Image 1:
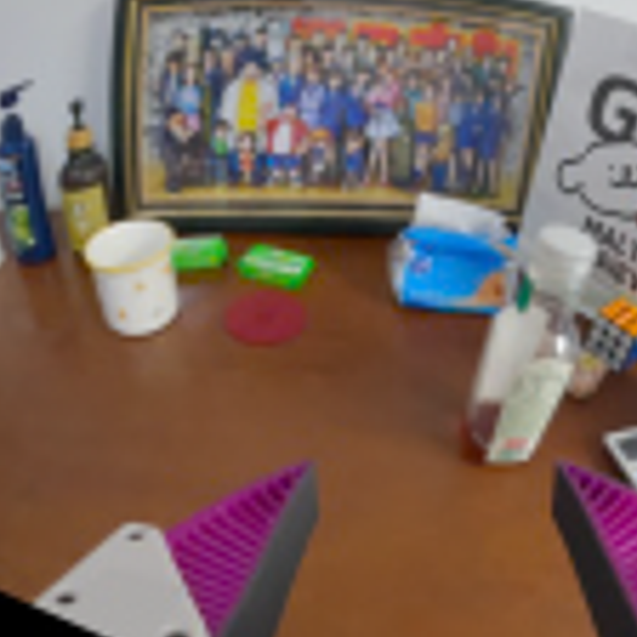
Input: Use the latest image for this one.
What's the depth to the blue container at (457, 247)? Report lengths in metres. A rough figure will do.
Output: about 0.51 m
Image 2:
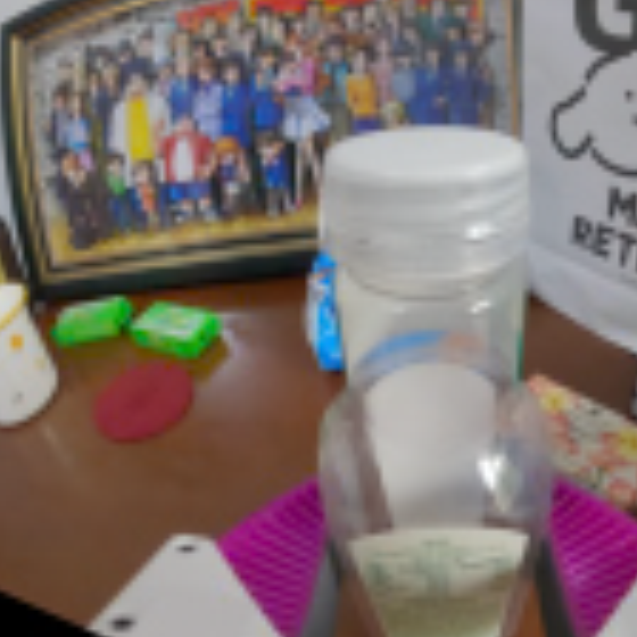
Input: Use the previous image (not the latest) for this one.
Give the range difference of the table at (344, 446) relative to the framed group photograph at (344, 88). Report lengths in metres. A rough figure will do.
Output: about -0.17 m
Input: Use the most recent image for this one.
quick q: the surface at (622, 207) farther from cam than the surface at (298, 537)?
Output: yes
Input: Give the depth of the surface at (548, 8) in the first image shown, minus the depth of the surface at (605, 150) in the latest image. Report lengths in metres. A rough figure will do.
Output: 0.22 m
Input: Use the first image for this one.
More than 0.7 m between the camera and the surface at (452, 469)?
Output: no
